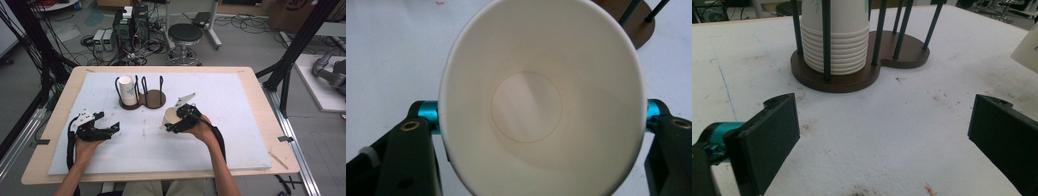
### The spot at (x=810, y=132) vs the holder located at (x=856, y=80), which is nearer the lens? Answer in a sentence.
Of the two, the spot at (x=810, y=132) and the holder located at (x=856, y=80), the one nearest the camera is the spot at (x=810, y=132).

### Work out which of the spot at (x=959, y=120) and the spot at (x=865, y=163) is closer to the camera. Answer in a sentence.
Of the spot at (x=959, y=120) and the spot at (x=865, y=163), nearest the camera position is the spot at (x=865, y=163).

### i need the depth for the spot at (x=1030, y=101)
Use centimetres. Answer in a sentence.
Relative to the camera, the spot at (x=1030, y=101) sits at a depth of 22.6 cm.

